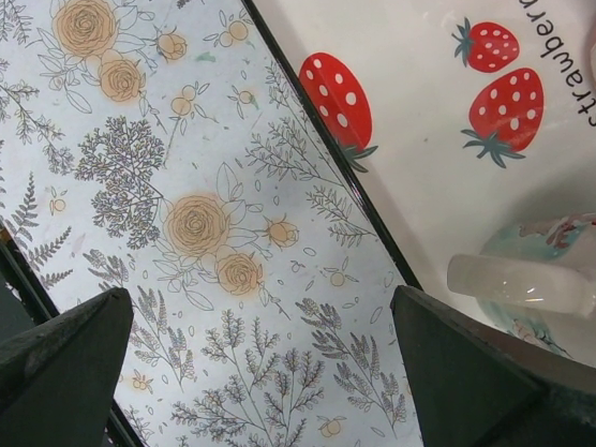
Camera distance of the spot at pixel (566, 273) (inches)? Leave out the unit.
7.3
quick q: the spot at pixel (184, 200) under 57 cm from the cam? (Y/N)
Y
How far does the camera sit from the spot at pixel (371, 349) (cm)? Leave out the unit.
30.8
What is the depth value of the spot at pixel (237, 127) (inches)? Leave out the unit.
11.8
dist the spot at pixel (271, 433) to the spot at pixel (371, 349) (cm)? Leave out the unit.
8.7
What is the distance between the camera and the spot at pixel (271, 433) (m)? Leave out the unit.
0.303
